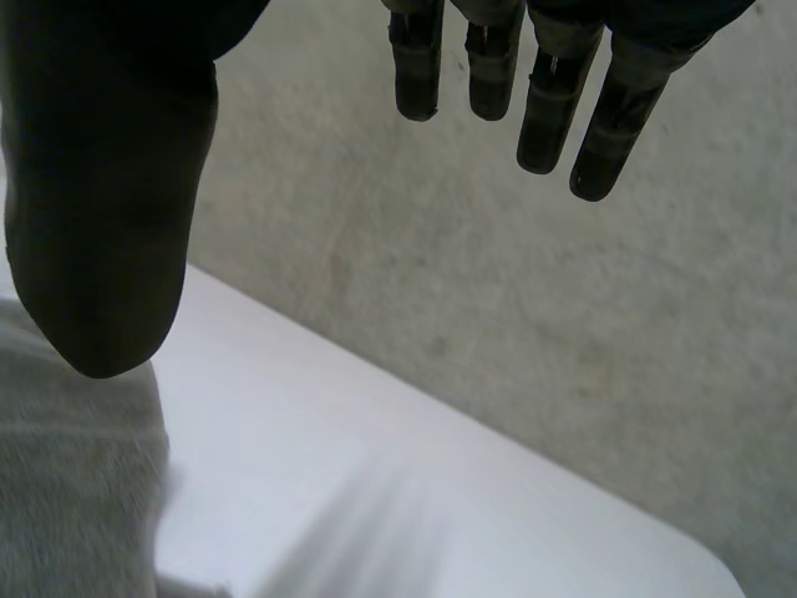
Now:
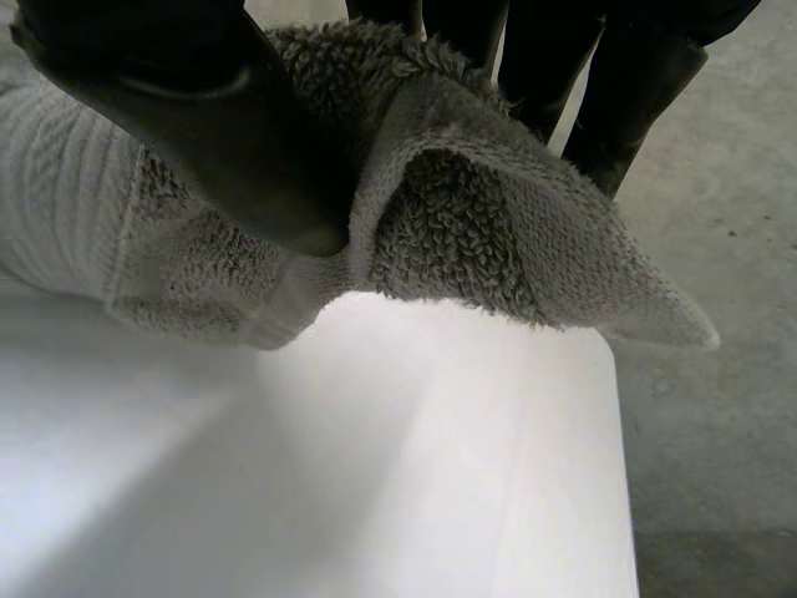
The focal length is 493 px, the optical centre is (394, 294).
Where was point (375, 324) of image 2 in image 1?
out of view
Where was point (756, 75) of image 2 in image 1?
[771, 265]
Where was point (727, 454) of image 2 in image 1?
out of view
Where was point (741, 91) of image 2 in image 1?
[762, 281]
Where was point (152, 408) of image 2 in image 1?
out of view
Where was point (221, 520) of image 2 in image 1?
out of view
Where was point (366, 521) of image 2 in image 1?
out of view
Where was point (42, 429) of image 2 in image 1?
out of view
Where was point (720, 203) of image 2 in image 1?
[784, 385]
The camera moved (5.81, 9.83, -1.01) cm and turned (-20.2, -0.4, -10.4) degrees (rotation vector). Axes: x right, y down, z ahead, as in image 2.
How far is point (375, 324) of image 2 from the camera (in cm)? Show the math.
In image 1: out of view, so can't triangulate
Estimated depth ≈ 40.3 cm
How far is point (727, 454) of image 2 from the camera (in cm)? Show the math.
In image 1: out of view, so can't triangulate
Estimated depth ≈ 73.2 cm
